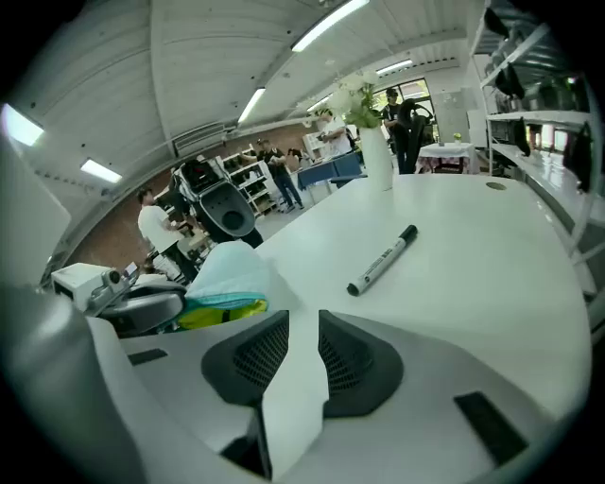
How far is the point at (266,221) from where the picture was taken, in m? Approx. 3.483 m
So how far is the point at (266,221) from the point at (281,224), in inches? Approx. 31.5 in
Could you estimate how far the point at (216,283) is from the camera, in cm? Approx. 18.7 cm
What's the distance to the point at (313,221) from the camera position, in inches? Approx. 15.3 in
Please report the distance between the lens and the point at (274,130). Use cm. Approx. 389.9 cm
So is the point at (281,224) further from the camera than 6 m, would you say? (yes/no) No
